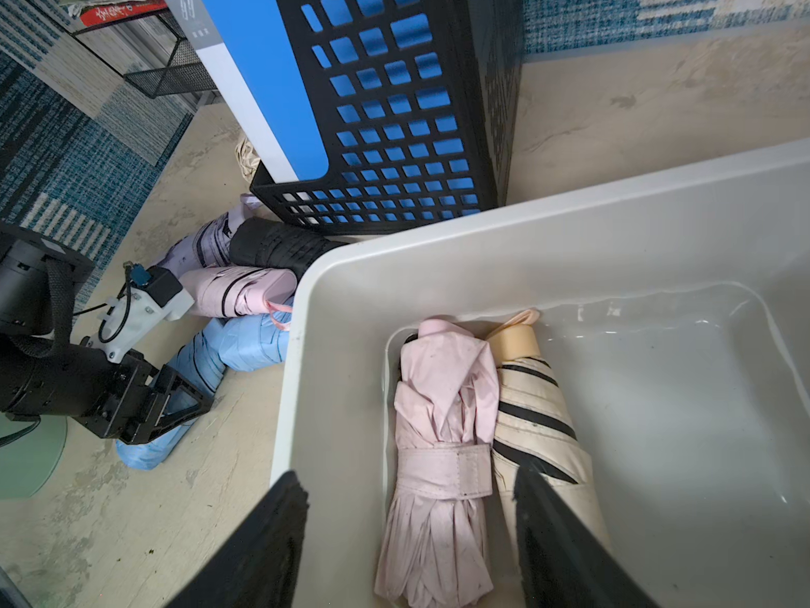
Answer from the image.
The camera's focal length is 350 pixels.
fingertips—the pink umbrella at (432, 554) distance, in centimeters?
16.8 centimeters.
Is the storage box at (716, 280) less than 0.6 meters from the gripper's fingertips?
Yes.
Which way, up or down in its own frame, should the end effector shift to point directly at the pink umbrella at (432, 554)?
Down.
